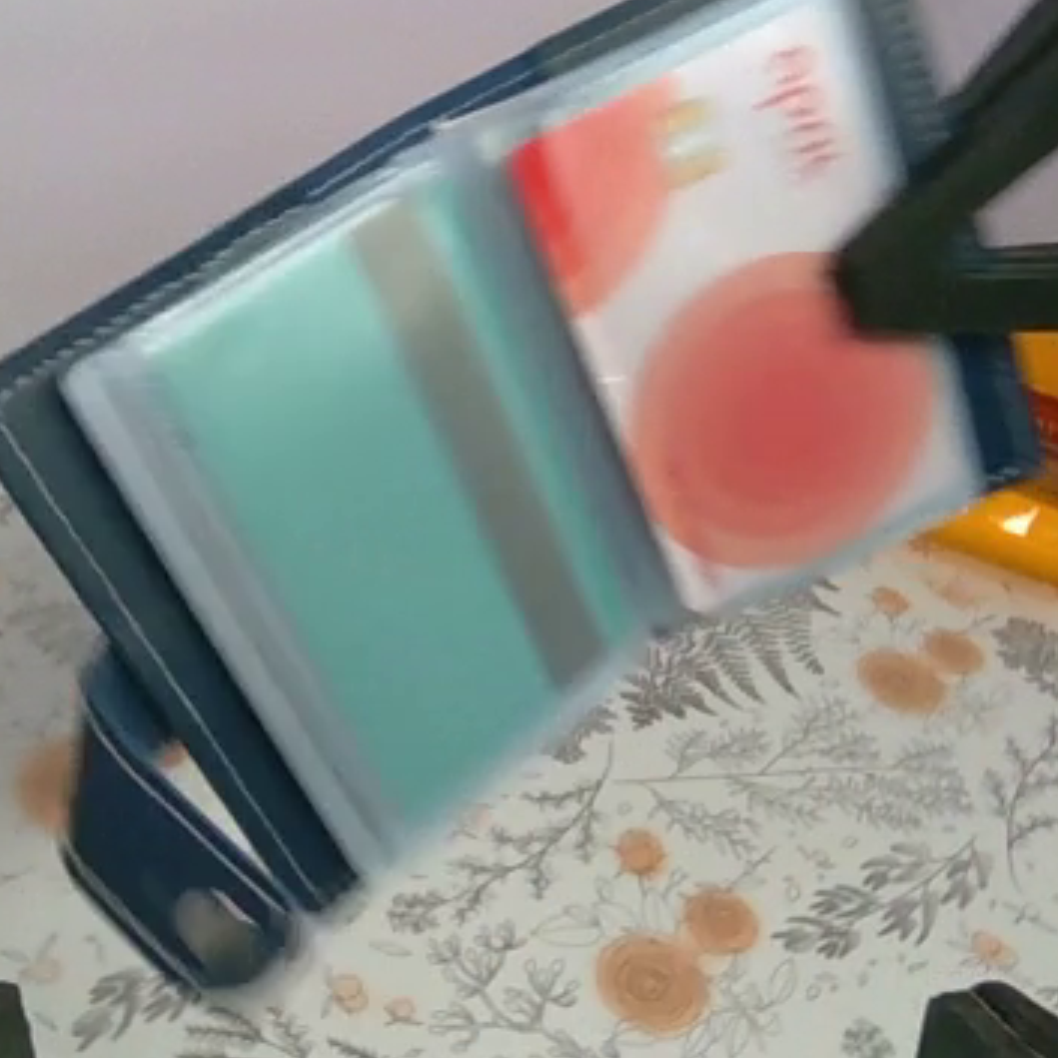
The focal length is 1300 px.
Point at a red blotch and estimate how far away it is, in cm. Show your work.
Position in the image: (753, 319)
Edges: (676, 526), (851, 334)
Size in the image = √((851 − 676)² + (526 − 334)²) = 260 px
True size ≈ 4.2 cm
Depth = focal length × true size ÷ size in the image = 1300 × 4.2 ÷ 260 = 21.0 cm
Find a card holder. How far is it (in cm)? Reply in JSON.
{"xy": [172, 570], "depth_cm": 18.1}
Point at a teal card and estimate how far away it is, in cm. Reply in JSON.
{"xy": [367, 514], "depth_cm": 18.9}
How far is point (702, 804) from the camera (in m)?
0.52
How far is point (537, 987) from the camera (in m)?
0.45
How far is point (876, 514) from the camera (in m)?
0.23
